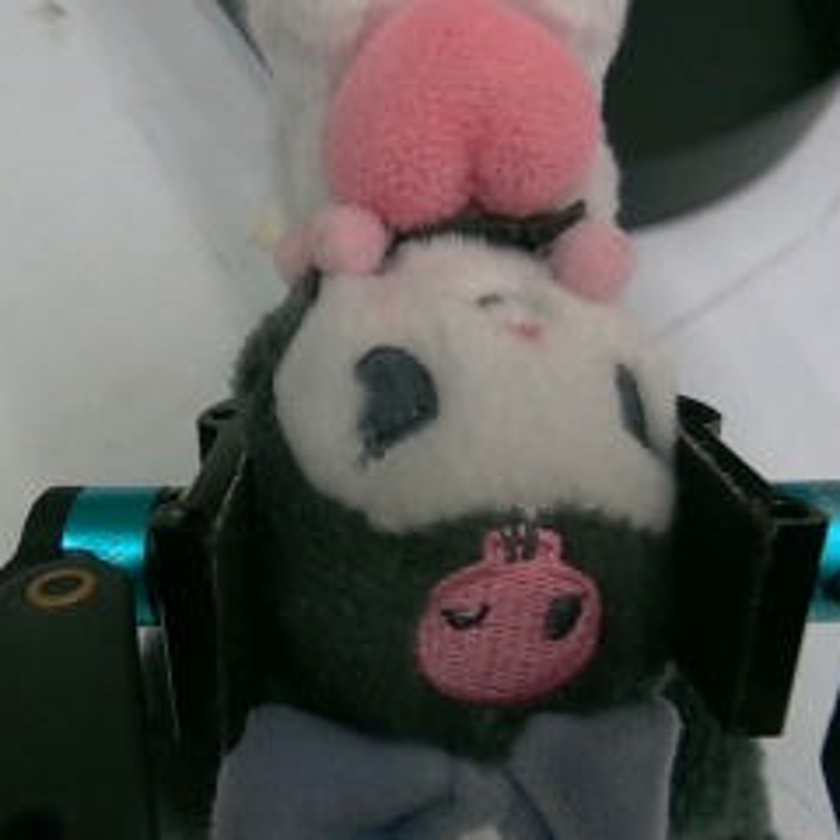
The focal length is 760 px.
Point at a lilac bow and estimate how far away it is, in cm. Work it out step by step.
Location: (316, 782)
Edge pixels: (222, 770), (670, 770)
Size in pixels = 670 − 222 = 448 px
Actual size ≈ 3.9 cm
Distance from the camera = focal length × actual size ÷ size in pixels = 760 × 3.9 ÷ 448 = 6.6 cm
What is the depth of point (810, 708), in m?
0.140
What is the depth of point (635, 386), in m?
0.070
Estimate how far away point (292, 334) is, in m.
0.071
